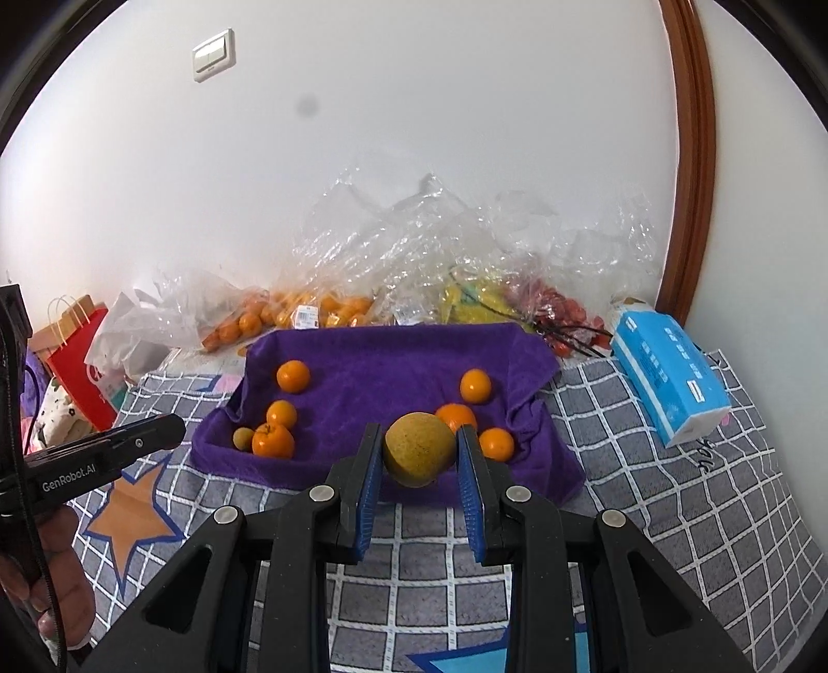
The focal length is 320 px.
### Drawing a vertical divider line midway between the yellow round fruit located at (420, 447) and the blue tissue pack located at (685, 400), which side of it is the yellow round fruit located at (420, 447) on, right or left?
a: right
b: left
b

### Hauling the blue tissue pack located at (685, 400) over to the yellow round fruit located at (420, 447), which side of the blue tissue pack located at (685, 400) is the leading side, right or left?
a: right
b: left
b

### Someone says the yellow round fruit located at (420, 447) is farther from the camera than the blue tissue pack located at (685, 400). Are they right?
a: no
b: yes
a

